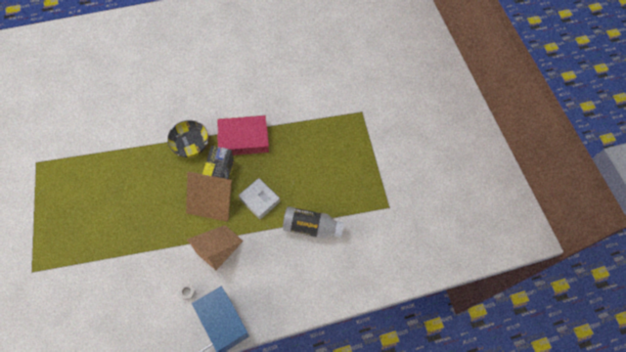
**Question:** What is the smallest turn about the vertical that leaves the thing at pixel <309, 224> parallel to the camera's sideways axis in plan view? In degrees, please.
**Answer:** 11°

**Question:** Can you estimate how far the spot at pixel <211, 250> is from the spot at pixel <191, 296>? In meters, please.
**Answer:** 0.103 meters

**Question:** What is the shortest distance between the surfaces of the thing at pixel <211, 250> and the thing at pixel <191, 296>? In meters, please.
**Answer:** 0.049 meters

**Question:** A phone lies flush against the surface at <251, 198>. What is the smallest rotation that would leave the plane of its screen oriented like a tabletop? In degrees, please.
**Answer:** 1°

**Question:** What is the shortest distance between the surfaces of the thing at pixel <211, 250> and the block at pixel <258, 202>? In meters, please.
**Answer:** 0.053 meters

